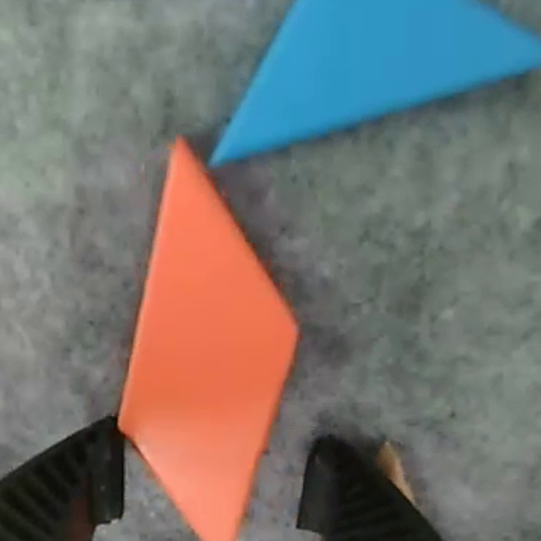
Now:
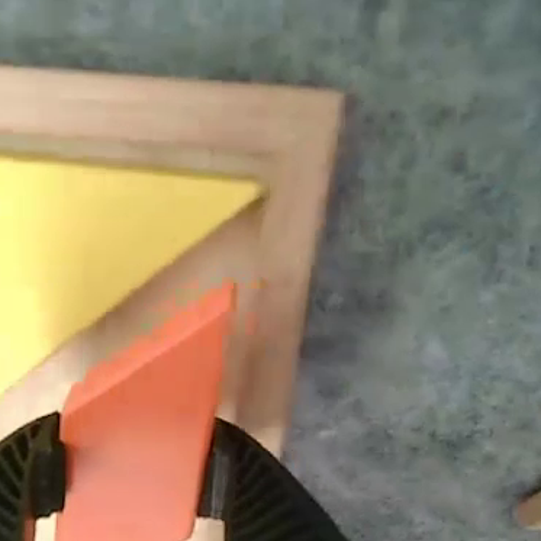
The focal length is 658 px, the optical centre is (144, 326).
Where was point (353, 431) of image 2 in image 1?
hidden
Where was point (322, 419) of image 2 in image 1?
hidden
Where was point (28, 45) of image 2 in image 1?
out of view
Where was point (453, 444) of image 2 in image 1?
out of view
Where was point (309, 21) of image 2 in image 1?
out of view
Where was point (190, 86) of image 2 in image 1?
out of view
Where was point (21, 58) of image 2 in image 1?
out of view
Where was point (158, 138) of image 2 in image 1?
out of view
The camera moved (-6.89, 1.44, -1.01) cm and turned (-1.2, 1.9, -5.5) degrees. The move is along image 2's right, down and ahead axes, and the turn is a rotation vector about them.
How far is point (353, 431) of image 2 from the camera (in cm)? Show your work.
In image 1: hidden, so can't triangulate
Depth by eye: about 14.0 cm
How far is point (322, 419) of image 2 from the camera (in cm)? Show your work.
In image 1: hidden, so can't triangulate
Depth by eye: about 13.9 cm
